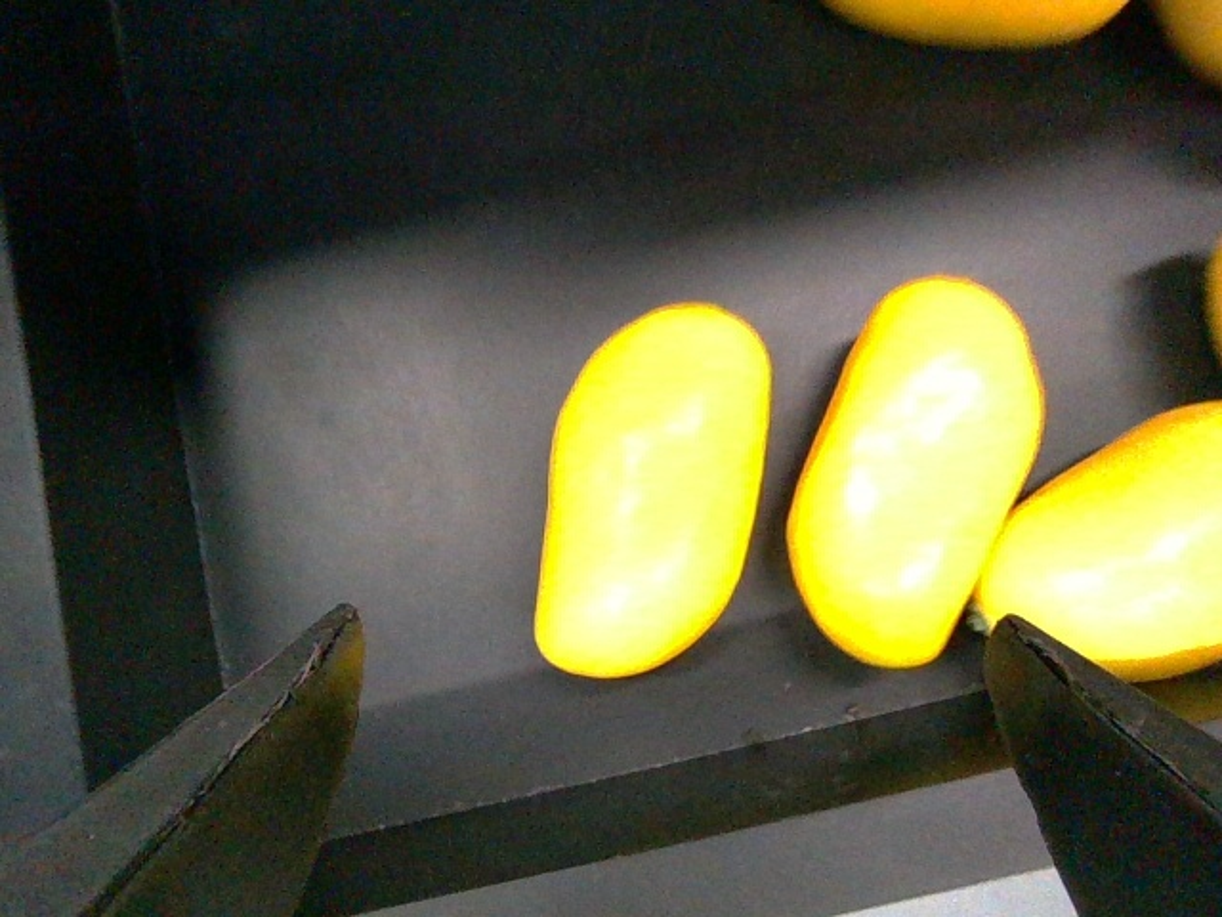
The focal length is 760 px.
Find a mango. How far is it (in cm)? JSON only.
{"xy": [657, 488], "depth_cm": 18.1}
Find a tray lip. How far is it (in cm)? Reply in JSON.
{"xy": [766, 755], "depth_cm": 19.7}
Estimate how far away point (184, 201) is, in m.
0.231
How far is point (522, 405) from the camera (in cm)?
21.9
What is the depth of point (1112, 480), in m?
0.179
